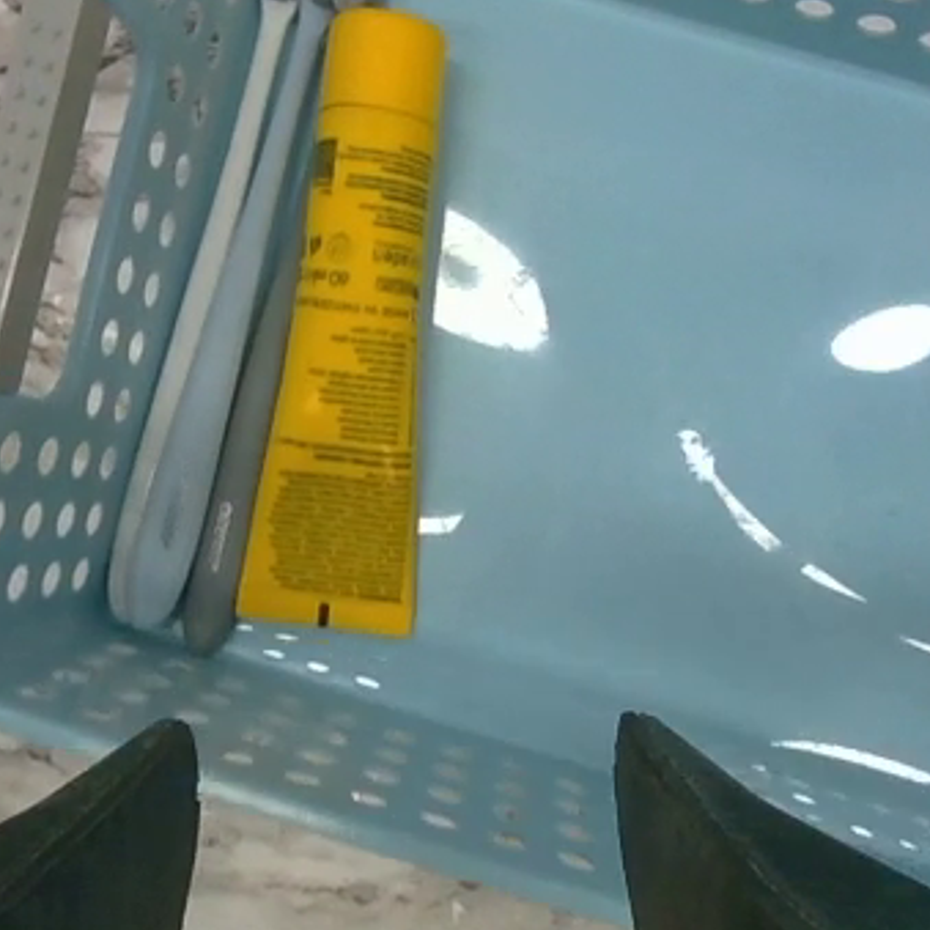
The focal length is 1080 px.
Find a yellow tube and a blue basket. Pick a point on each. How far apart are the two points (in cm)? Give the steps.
Yellow tube: at (333, 525), depth: about 27.6 cm
Blue basket: at (868, 445), depth: about 27.8 cm
Offset across the image: about 14.0 cm
Depth offset = 27.8 - 27.6 = 0.2 cm
Total distance = sqrt(offset across the image^2 + depth offset^2) = sqrt(14.0^2 + 0.2^2) = 14.0 cm
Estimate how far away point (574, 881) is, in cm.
21.2
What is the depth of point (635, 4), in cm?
26.9
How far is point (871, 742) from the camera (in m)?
0.29
